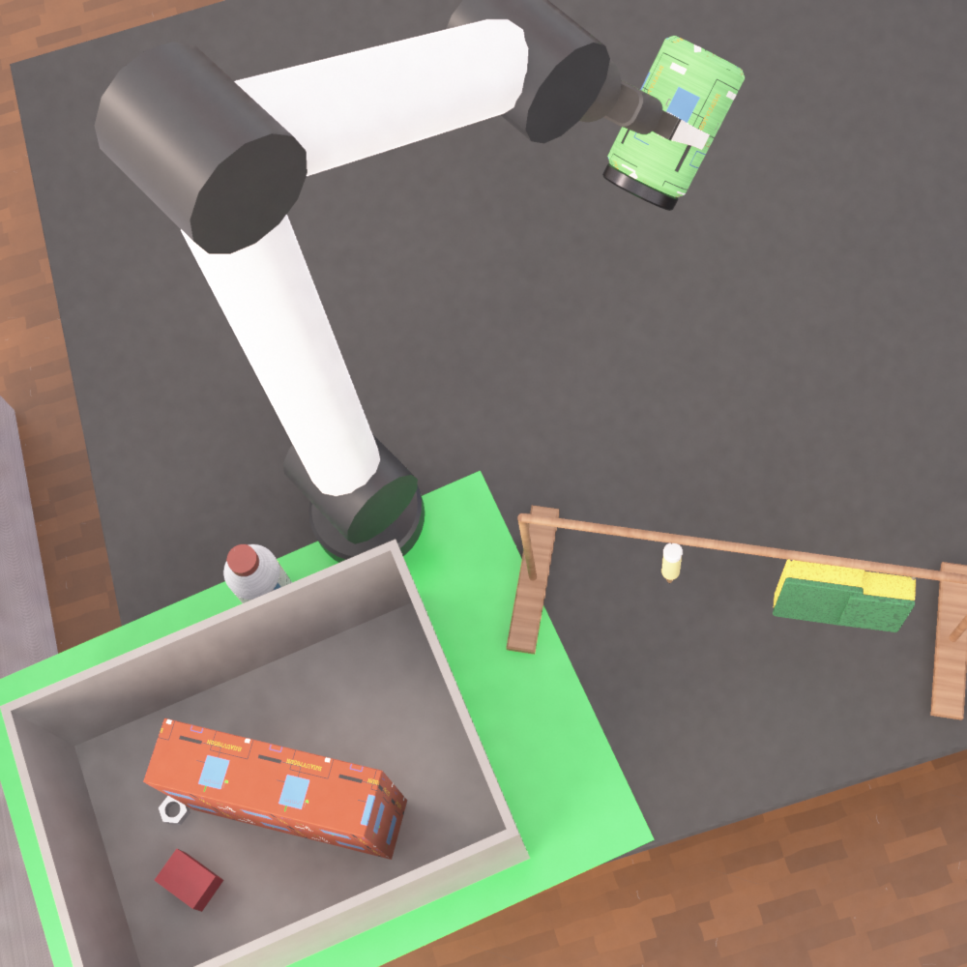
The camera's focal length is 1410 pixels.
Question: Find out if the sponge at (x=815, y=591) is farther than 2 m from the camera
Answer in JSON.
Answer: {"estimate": false}

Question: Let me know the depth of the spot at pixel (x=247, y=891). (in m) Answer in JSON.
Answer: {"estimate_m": 1.39}

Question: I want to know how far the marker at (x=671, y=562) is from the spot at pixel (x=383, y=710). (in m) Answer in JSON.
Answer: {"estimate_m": 0.35}

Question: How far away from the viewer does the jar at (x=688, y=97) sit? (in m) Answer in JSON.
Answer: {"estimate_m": 1.33}

